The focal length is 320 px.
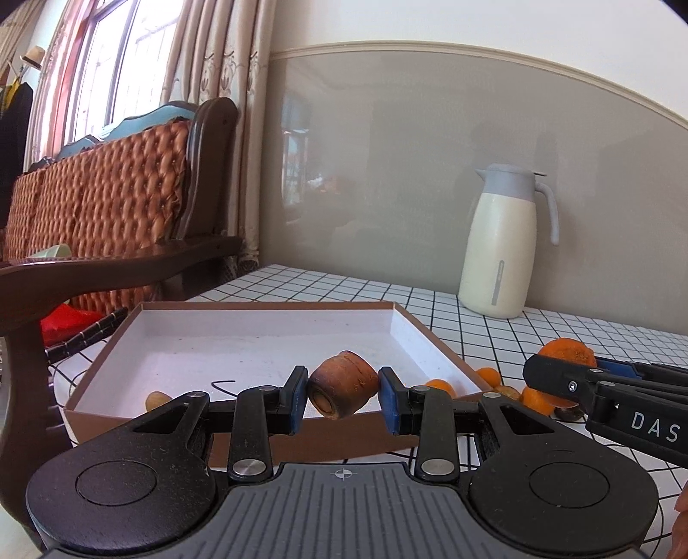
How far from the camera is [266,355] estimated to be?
13.55 inches

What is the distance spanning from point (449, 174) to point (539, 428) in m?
0.635

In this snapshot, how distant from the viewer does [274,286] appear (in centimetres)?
59.5

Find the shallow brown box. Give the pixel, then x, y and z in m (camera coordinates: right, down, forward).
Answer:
(267,340), at (-0.092, 0.052, 0.378)

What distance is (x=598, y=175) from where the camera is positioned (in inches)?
19.64

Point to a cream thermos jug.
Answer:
[503,245]

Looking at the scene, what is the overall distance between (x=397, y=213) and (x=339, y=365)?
1.898ft

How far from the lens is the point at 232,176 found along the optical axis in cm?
69.0

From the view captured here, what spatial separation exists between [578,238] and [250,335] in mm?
668

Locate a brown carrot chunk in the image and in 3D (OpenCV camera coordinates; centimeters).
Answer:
[343, 384], at (0.0, 3.7, 13.2)

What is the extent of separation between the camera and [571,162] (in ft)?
1.691

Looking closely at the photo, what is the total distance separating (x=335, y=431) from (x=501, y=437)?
0.150 metres

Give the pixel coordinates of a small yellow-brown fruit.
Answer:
(157, 400)

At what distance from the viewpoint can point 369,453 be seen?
0.724 feet

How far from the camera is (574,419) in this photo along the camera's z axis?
0.246 metres

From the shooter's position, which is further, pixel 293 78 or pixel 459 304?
pixel 293 78

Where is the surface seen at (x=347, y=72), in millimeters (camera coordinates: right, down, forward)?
(8, -515, 609)

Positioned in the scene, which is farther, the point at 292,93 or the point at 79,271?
the point at 292,93

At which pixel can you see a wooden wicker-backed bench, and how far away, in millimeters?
[108,207], 644 millimeters

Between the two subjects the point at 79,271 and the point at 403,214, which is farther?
the point at 403,214

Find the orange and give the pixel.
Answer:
[566,351]

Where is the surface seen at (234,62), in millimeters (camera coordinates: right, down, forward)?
(-271, -578, 604)

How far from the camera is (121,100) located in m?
0.970
